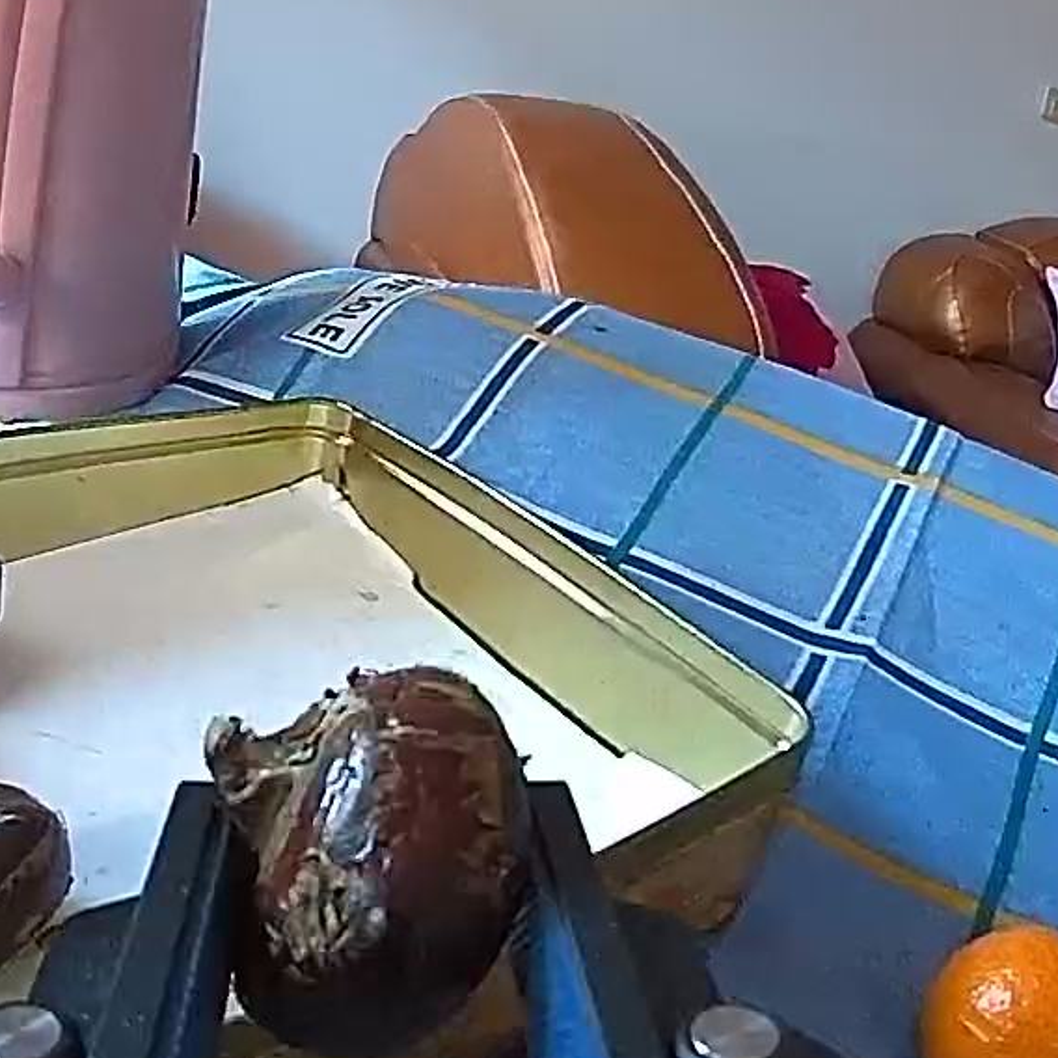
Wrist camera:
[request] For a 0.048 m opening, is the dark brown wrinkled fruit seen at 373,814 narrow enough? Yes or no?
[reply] Yes
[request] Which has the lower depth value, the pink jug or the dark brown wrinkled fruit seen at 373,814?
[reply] Closer: the dark brown wrinkled fruit
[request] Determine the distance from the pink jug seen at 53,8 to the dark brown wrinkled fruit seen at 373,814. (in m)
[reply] They're about 0.352 m apart.
